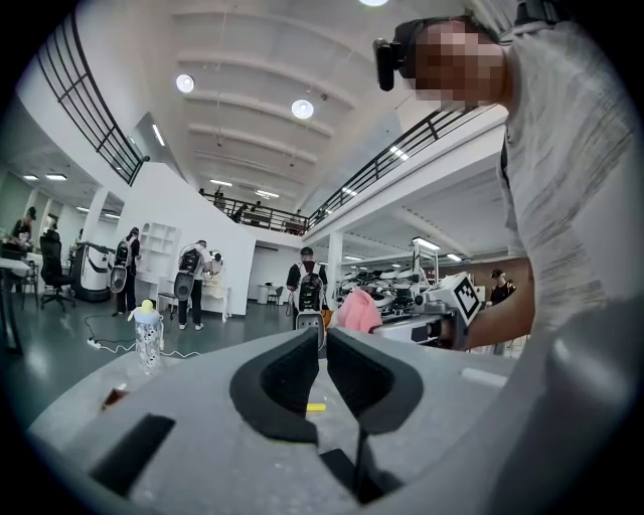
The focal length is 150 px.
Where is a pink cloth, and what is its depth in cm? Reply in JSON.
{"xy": [358, 314], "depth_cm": 20.3}
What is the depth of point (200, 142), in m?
3.886
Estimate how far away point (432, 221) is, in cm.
300.1
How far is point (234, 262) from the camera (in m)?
3.350
